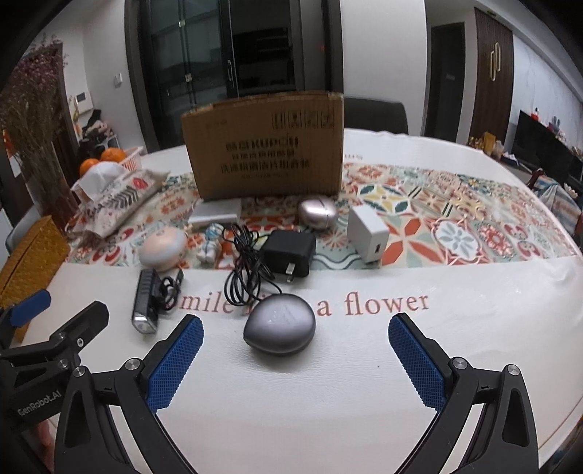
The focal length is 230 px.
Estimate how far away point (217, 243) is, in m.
0.25
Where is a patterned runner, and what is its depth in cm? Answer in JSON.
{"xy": [456, 226], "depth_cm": 27.3}
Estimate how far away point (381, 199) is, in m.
0.33
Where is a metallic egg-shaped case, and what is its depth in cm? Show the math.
Pixel: (318, 213)
Edge pixels: (298, 217), (337, 211)
Size in the image = √((337 - 298)² + (217 - 211)²) = 39 px
True size ≈ 4.8 cm
Depth = focal length · true size / size in the image = 230 · 4.8 / 39 = 28.3 cm
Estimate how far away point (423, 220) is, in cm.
28.6
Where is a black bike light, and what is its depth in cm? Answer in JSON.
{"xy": [146, 303], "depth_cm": 18.0}
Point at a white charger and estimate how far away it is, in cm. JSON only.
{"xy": [368, 230], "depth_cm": 21.2}
